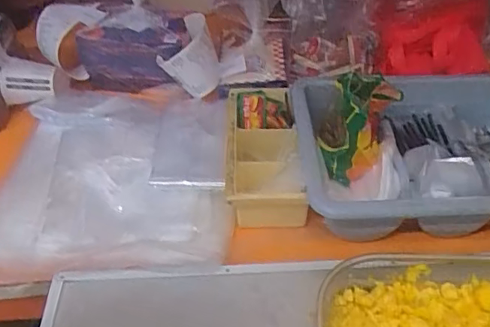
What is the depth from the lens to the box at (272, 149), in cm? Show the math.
Edges: (264, 88), (268, 227)
Physical size across the line of sight ≈ 19.6 cm
Apparent size = √((268 - 264)² + (227 - 88)²) = 139 px
Focal length ≈ 520 px
Distance from the camera = focal length · physical size / apparent size = 520 · 19.6 / 139 = 73.3 cm
